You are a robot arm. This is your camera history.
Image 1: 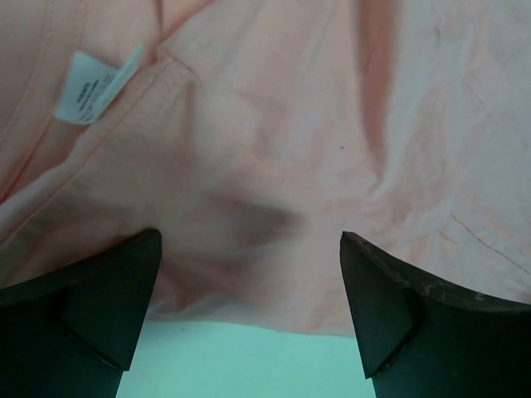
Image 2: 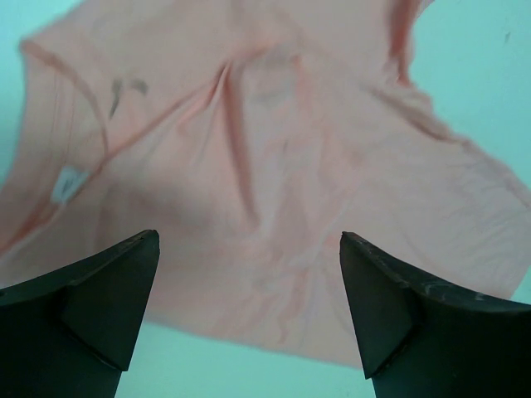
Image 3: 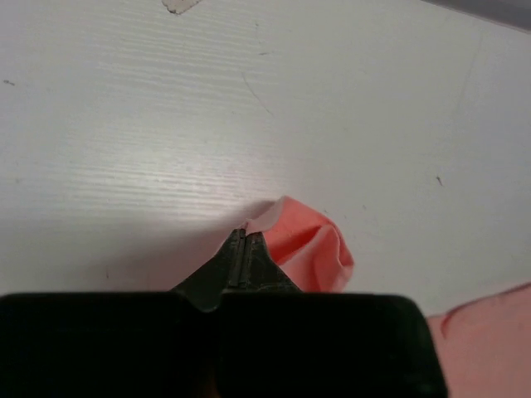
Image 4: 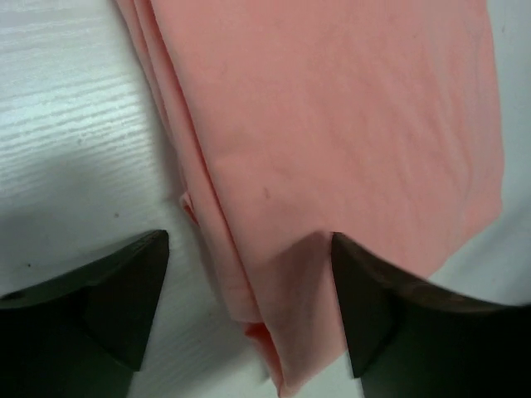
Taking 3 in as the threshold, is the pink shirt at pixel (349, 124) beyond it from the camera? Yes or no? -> yes
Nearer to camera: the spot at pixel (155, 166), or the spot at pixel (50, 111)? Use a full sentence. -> Between the spot at pixel (155, 166) and the spot at pixel (50, 111), the lens is nearest to the spot at pixel (50, 111).
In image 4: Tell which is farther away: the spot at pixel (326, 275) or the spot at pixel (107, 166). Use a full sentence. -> Comparing how far the spot at pixel (326, 275) and the spot at pixel (107, 166) are from the camera, the farther is the spot at pixel (326, 275).
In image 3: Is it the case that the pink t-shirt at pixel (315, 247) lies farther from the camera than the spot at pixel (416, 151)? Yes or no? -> no
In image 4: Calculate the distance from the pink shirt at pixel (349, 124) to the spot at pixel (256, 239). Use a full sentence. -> Taking depth into account, the pink shirt at pixel (349, 124) and the spot at pixel (256, 239) are 3.0 in apart.
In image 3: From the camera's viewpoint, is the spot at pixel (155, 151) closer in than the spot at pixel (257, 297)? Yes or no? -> no
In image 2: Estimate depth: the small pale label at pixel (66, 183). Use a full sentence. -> The photo places the small pale label at pixel (66, 183) at a depth of 9.2 in.
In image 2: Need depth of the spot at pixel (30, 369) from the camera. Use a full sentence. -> The depth of the spot at pixel (30, 369) is 2.8 in.
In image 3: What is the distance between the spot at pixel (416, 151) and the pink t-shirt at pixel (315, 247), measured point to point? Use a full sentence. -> A string stretched from the spot at pixel (416, 151) to the pink t-shirt at pixel (315, 247) would measure 5.5 in.
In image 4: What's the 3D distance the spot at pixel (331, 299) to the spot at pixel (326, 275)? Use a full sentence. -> The spot at pixel (331, 299) and the spot at pixel (326, 275) are 0.5 in apart.
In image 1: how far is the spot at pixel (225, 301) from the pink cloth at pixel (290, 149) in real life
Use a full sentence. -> The straight-line distance between the pink cloth at pixel (290, 149) and the spot at pixel (225, 301) is 3.5 in.
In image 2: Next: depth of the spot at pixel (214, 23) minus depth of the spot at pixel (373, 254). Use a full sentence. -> The spot at pixel (214, 23) is farther from the camera than the spot at pixel (373, 254) by 5.2 in.
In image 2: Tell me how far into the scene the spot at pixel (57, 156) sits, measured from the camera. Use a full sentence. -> The spot at pixel (57, 156) lies at roughly 8.9 in from the camera.
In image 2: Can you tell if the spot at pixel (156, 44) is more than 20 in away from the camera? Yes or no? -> no
